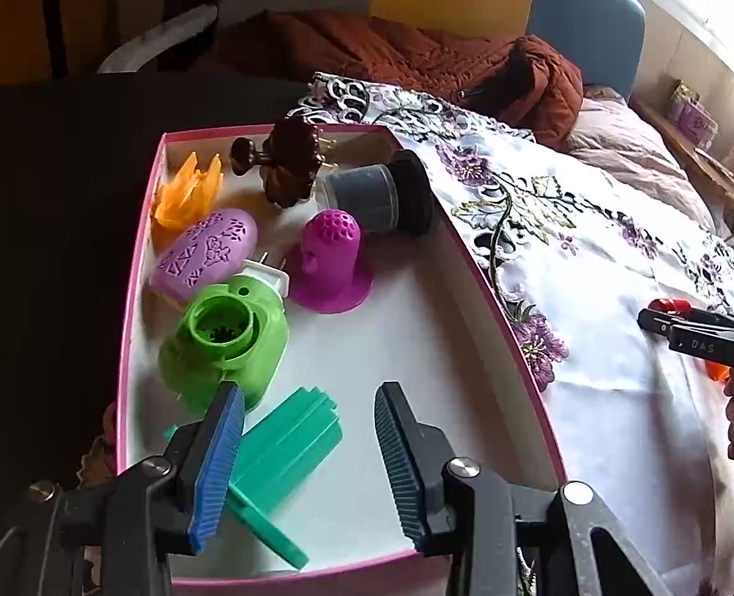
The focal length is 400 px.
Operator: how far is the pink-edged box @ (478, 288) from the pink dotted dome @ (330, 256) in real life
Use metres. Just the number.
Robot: 0.085
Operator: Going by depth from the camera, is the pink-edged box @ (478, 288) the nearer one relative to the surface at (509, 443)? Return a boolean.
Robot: False
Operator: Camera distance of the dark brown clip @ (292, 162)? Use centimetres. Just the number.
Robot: 23.0
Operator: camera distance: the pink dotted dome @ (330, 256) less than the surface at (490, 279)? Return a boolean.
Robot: True
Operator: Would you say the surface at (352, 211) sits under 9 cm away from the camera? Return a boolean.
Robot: False
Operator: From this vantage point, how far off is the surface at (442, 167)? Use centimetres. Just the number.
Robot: 34.3
